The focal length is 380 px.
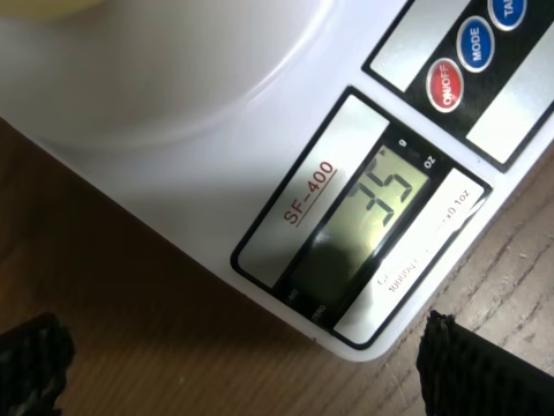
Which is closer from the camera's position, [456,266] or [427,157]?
[427,157]

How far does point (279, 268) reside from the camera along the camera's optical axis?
122mm

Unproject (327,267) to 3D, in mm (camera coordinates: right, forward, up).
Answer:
(16, 123, -19)

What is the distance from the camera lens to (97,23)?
0.102 m

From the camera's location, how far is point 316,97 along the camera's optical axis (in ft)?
0.380

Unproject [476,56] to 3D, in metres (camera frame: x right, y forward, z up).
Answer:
(0.059, 0.116, 0.045)

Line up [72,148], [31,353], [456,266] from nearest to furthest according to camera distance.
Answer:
[31,353], [72,148], [456,266]

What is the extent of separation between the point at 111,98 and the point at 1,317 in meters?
0.115

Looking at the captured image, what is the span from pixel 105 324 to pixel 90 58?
0.103m

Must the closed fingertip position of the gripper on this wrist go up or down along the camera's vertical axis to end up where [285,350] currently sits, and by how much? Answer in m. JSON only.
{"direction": "down", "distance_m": 0.021}

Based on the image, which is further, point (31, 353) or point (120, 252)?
point (120, 252)

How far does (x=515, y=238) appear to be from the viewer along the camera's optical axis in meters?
0.138

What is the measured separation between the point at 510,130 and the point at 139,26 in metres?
0.115

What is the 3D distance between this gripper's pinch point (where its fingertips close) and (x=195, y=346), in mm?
61

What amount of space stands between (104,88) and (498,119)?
0.119m

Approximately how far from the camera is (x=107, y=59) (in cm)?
10.4

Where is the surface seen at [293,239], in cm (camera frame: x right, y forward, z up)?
(0.5, 12.1, -1.0)

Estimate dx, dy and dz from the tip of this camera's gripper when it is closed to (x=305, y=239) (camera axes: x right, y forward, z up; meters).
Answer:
(0.017, 0.026, 0.024)

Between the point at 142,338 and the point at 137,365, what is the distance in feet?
0.039

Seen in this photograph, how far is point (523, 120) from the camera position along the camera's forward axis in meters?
0.120

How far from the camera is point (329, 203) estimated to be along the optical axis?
12.0 centimetres

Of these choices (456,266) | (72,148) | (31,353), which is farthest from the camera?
(456,266)

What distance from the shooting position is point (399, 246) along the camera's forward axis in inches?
4.84

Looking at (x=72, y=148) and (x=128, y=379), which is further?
(x=128, y=379)

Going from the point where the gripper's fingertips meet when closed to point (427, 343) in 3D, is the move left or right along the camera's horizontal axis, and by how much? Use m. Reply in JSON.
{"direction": "right", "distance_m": 0.049}

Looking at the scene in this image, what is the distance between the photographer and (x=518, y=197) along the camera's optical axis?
0.137 meters

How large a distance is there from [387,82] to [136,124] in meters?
0.076
